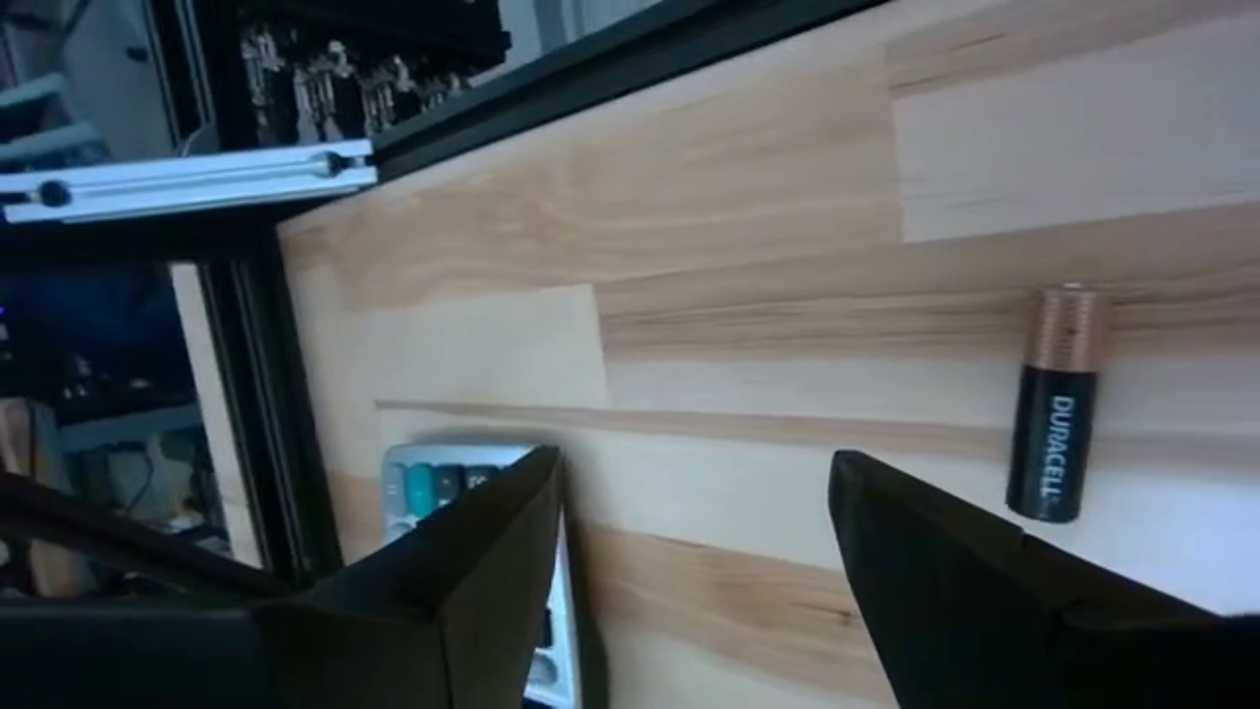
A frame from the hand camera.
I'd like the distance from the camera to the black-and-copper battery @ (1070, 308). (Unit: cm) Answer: around 12.1 cm
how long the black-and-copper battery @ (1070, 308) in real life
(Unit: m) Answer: around 0.047 m
